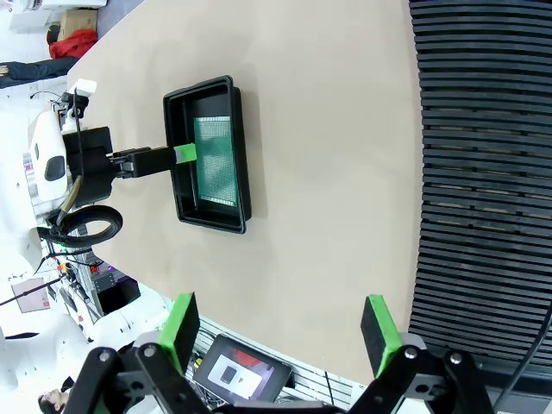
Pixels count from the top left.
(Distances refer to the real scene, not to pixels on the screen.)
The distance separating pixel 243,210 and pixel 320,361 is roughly 237 mm.
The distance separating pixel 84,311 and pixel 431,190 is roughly 2184 mm.
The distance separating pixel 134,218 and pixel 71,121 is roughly 350 mm.
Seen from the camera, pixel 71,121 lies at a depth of 300 mm.
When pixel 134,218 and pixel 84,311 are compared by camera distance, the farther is pixel 84,311.
